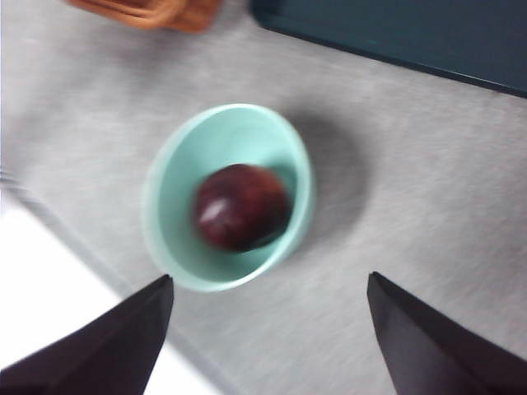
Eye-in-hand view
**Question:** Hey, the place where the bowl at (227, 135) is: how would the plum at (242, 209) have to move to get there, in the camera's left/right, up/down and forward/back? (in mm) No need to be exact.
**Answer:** 15 millimetres to the left / 54 millimetres up / 48 millimetres forward

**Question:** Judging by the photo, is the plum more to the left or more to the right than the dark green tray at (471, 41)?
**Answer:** left

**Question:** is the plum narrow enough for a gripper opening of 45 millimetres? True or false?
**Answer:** false

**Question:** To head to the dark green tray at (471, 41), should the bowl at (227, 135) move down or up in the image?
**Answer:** up

